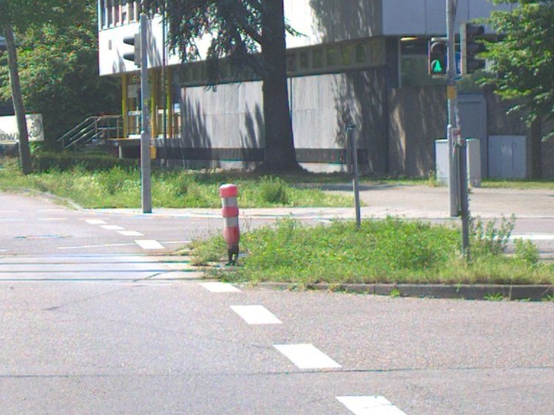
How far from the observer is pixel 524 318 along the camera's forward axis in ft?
59.3

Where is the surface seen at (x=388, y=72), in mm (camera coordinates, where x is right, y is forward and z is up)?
(3092, 70266, 3763)

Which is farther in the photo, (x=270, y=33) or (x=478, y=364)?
(x=270, y=33)

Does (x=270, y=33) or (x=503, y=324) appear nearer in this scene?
(x=503, y=324)

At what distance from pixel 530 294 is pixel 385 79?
167 ft

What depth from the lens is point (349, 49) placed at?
7401 cm

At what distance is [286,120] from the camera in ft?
226

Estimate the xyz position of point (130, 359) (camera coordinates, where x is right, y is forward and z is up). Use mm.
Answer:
(-916, 15782, -954)

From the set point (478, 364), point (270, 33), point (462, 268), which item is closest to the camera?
point (478, 364)

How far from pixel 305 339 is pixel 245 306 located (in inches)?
105

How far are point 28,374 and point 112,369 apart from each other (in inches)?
21.4

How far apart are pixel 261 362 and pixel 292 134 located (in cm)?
5363

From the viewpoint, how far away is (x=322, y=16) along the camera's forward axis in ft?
243

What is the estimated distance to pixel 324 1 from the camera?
74088 mm

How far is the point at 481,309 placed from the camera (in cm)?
1891

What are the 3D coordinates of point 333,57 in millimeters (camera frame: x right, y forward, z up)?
(1692, 75491, 4468)

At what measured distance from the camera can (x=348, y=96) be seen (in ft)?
244

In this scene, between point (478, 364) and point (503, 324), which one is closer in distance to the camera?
point (478, 364)

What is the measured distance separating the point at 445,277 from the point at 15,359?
537cm

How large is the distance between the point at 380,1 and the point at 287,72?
10.7ft

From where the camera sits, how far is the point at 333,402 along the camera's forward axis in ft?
43.7

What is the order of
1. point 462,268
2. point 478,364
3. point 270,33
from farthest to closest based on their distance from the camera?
1. point 270,33
2. point 462,268
3. point 478,364

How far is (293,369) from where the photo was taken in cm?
1498
